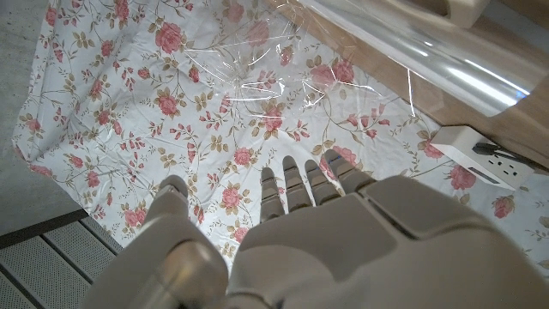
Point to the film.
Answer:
[250, 78]

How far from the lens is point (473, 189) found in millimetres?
425

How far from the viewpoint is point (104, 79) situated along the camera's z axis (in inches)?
24.80

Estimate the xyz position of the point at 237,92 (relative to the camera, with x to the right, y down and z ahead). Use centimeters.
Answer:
(-9.3, -17.3, 53.9)

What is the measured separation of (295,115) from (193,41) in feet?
1.197

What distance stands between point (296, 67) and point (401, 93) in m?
0.245

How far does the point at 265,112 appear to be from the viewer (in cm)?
51.3

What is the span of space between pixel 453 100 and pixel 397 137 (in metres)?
0.123

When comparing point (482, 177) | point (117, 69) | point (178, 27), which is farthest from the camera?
point (117, 69)

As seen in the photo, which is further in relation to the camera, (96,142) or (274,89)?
(96,142)

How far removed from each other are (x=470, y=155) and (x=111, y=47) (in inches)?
38.89

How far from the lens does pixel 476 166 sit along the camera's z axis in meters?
0.378

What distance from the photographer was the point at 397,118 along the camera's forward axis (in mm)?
441

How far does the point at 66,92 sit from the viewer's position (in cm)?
69.0

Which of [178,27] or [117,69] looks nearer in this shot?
[178,27]

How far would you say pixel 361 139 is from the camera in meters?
0.458

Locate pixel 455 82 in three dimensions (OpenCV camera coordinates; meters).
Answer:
(0.170, -0.064, 0.175)

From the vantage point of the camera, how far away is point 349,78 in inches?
17.89
